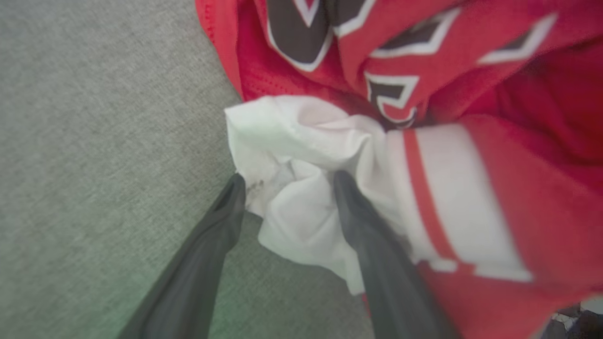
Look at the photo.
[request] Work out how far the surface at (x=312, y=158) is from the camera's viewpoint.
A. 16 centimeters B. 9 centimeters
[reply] B
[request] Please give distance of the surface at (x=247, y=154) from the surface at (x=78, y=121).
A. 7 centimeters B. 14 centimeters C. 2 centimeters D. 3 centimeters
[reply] A
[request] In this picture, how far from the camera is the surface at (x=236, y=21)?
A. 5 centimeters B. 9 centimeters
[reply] B
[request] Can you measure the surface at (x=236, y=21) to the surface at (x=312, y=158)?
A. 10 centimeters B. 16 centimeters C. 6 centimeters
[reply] C
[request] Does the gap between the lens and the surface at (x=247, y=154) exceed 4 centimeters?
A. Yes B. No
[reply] A
